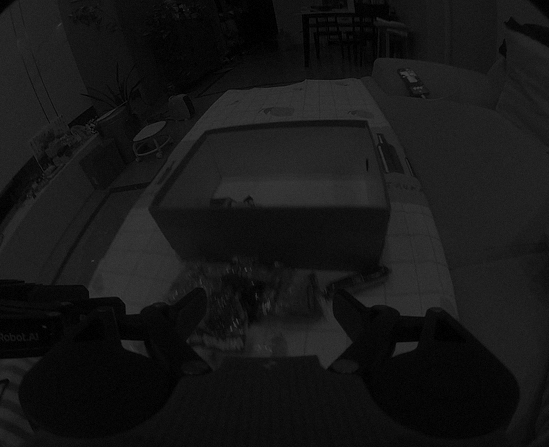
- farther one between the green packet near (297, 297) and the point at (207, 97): the point at (207, 97)
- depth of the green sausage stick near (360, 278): 11.6 inches
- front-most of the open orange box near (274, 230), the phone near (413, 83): the open orange box
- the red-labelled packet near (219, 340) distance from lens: 10.5 inches
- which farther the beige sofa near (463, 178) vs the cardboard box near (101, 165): the cardboard box
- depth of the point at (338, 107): 27.4 inches
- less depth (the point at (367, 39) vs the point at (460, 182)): the point at (460, 182)
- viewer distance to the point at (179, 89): 107.2 inches
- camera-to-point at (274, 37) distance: 169.9 inches
